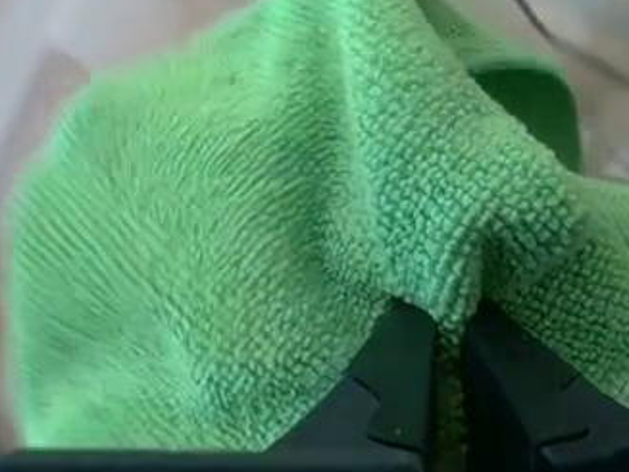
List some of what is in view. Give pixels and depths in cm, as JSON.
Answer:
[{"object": "lime green towel", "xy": [249, 216], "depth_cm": 11.4}]

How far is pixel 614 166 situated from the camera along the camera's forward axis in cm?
21.4

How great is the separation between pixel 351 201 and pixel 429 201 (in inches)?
0.70

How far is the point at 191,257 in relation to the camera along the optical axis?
4.57 inches

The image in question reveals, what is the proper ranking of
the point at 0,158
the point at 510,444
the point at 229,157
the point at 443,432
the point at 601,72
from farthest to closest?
the point at 0,158 → the point at 601,72 → the point at 229,157 → the point at 443,432 → the point at 510,444

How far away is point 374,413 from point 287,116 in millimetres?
65

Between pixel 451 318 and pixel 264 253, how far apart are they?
36 millimetres

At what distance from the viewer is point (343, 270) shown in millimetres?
108

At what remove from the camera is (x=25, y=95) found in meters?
0.286

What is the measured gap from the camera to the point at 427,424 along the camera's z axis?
67 millimetres

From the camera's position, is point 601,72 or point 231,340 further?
point 601,72

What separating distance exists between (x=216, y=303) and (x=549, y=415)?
64 mm

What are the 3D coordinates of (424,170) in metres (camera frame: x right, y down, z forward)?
(0.017, -0.010, 0.094)

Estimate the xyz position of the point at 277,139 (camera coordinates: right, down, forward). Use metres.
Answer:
(-0.006, -0.018, 0.116)

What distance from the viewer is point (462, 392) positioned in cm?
8.7

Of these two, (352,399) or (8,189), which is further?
(8,189)

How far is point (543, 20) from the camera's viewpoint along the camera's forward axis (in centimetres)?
21.5

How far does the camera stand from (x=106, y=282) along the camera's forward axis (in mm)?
123
